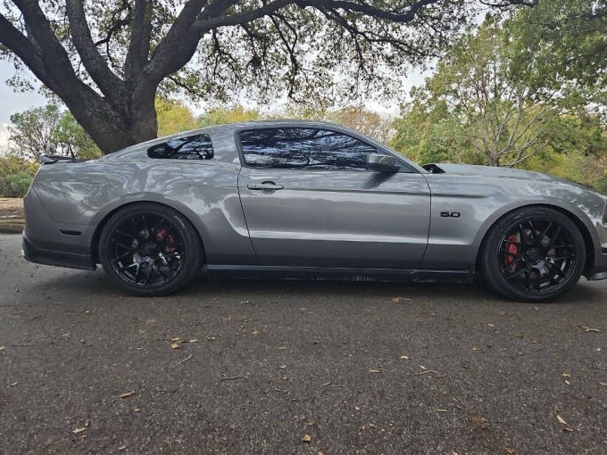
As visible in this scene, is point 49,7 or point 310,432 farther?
point 49,7

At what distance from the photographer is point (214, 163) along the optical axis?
3.44 m

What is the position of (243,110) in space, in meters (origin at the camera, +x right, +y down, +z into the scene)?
(-4.12, -8.11, 28.20)

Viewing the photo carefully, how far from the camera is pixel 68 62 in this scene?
7.43 m

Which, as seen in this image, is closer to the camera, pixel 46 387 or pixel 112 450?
pixel 112 450

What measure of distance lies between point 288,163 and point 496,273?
6.27 feet

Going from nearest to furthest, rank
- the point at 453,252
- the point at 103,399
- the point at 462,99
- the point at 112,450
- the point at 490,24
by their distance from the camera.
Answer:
the point at 112,450, the point at 103,399, the point at 453,252, the point at 490,24, the point at 462,99

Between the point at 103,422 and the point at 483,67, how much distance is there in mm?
22902

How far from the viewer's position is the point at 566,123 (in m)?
19.3

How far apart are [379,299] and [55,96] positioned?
13853 mm

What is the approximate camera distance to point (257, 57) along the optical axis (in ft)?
39.8

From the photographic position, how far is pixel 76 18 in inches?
303

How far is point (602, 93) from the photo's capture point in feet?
56.8

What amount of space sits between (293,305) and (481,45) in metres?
20.9

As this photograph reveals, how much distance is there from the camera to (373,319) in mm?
2713

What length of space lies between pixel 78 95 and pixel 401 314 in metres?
7.26

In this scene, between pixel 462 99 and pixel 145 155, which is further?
pixel 462 99

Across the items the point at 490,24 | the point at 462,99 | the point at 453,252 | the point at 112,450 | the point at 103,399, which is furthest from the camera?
the point at 462,99

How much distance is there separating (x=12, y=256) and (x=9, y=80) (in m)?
9.59

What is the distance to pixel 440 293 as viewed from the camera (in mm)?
3450

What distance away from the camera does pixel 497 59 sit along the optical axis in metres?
19.7

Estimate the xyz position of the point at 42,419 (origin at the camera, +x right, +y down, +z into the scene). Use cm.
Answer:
(-94, 70, 152)

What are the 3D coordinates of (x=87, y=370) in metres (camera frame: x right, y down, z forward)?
(-1.01, 0.67, 1.95)
